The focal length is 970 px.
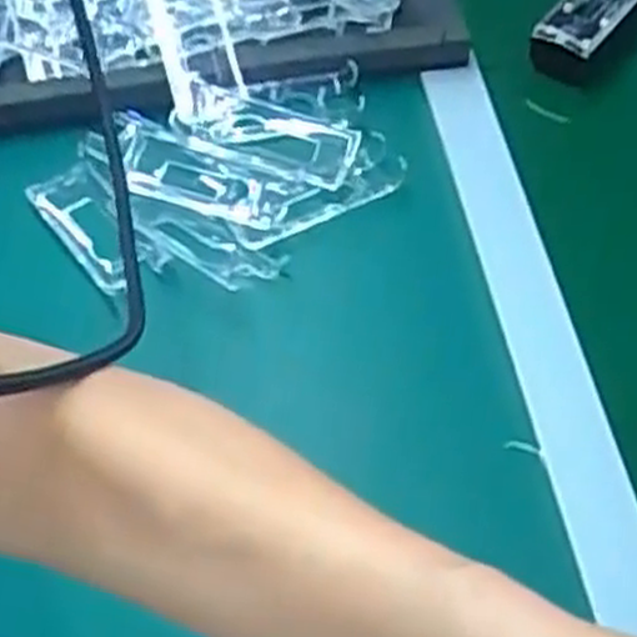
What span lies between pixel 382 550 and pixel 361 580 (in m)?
0.01

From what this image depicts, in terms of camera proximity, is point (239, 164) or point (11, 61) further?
point (11, 61)

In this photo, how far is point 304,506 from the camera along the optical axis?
0.884ft

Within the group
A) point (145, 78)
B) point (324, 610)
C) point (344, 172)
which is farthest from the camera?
point (145, 78)

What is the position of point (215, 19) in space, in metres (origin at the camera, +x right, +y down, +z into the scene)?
(-0.065, -0.194, 0.692)

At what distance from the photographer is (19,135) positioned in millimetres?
676

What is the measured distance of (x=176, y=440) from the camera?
11.16 inches

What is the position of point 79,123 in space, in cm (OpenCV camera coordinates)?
(-15.0, -12.0, 66.2)

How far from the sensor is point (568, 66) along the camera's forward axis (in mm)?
683

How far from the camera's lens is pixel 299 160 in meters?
0.62

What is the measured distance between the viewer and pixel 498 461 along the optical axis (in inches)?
19.81

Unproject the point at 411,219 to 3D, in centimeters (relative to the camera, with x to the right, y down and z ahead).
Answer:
(5.7, -5.8, 59.8)

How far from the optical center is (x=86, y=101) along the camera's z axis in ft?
2.16

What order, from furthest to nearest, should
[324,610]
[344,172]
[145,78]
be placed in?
[145,78] → [344,172] → [324,610]

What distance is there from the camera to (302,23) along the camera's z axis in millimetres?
688

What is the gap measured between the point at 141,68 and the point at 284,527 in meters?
0.49

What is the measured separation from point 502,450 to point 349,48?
30.6 cm

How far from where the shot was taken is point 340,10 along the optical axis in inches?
27.16

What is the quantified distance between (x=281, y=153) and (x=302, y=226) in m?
0.06

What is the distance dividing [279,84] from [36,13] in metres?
0.17

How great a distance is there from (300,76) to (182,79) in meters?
0.07

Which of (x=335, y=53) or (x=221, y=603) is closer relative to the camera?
(x=221, y=603)

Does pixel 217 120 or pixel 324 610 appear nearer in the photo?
pixel 324 610
